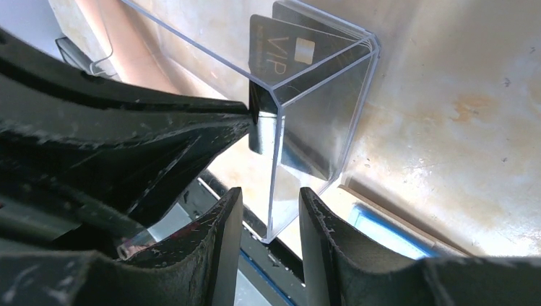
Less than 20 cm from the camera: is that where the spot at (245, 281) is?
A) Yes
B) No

B) No

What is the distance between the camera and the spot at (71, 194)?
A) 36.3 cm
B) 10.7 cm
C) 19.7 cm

B) 10.7 cm

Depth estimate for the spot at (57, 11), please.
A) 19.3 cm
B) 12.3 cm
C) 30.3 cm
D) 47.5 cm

D) 47.5 cm

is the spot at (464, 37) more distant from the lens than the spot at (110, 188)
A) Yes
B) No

B) No

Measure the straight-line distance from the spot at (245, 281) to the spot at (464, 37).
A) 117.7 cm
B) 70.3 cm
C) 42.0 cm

C) 42.0 cm

